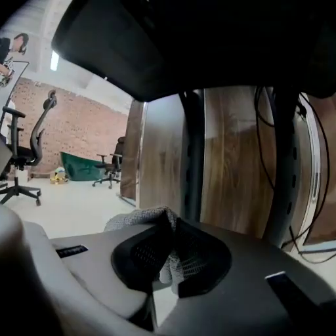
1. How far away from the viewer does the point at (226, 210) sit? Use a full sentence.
The distance from the camera to the point at (226, 210) is 11.1 in.
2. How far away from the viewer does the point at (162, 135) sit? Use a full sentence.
The distance from the camera to the point at (162, 135) is 18.2 in.
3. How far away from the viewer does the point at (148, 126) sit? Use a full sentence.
The distance from the camera to the point at (148, 126) is 21.3 in.
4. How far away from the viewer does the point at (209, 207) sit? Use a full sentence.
The distance from the camera to the point at (209, 207) is 12.6 in.
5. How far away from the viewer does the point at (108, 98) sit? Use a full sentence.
The distance from the camera to the point at (108, 98) is 123.6 in.
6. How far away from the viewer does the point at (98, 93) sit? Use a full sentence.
The distance from the camera to the point at (98, 93) is 110.7 in.
